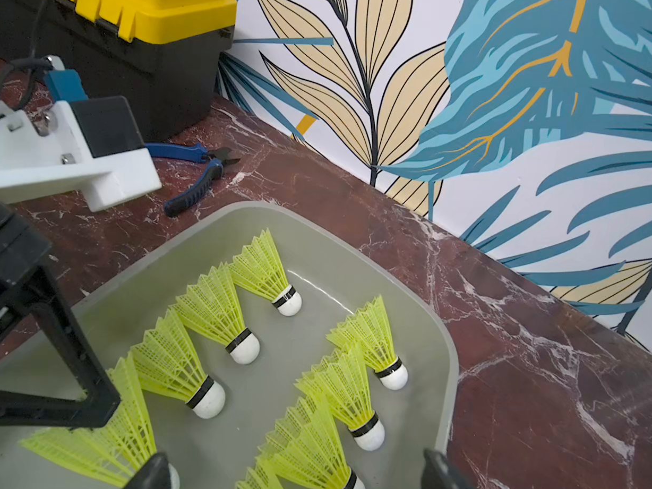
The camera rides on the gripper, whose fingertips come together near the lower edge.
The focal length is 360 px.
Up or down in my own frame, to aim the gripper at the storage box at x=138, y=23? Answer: up
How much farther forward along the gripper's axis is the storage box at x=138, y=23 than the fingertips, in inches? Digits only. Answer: 14.2
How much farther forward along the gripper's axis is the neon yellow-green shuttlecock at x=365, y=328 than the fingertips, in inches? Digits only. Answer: 8.0
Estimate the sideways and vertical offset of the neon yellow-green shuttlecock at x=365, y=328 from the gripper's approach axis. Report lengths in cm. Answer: 6.1 right / 10.3 down
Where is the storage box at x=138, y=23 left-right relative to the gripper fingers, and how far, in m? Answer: 0.161 left
